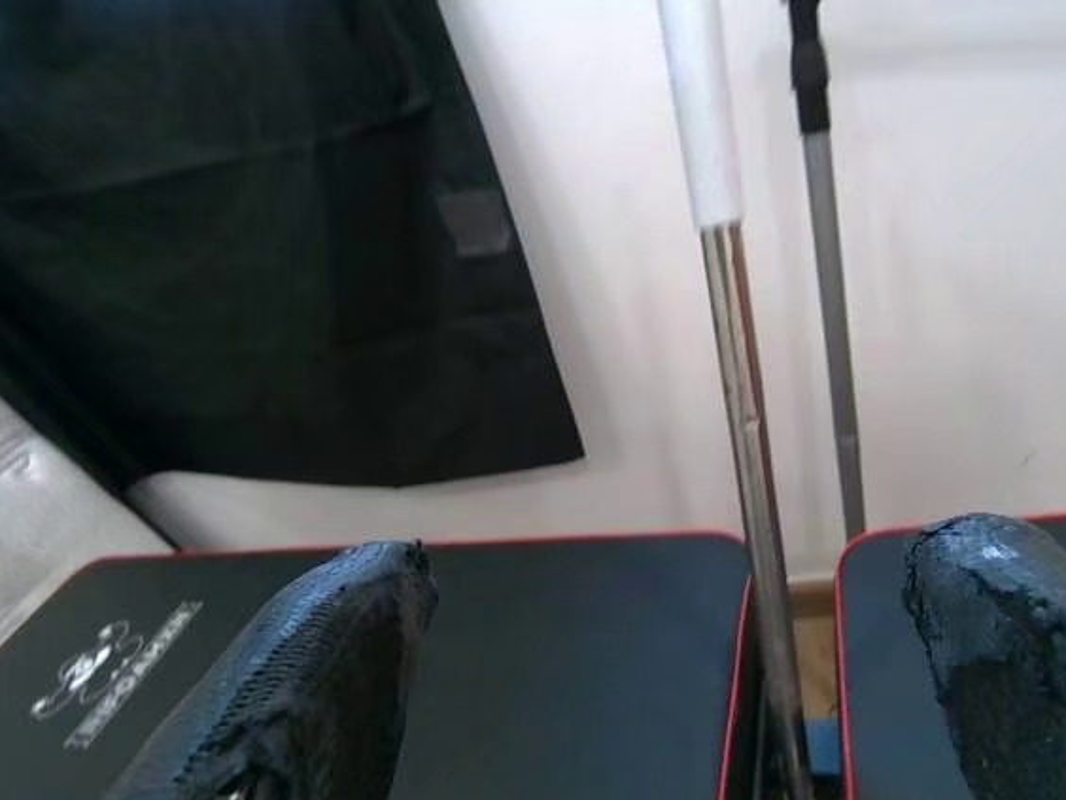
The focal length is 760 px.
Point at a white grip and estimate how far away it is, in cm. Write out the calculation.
Pixel: (692, 27)
Edge pixels: (678, 115), (730, 108)
Size in pixels = sqrt((730 - 678)**2 + (115 - 108)**2) = 52 px
Physical size ~ 2.2 cm
Distance from the camera = focal length * physical size / size in pixels = 760 * 2.2 / 52 = 32.2 cm
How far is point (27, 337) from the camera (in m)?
0.855
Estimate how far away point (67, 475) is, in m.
0.889
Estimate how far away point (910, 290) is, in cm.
69.4
